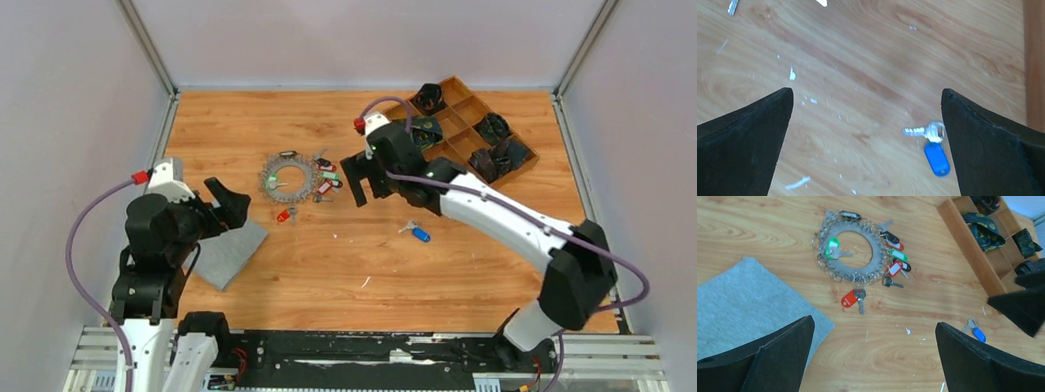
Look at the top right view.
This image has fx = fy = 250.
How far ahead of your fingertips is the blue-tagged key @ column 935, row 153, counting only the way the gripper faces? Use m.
around 0.031 m
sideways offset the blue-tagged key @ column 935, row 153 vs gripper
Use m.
0.079 m to the right
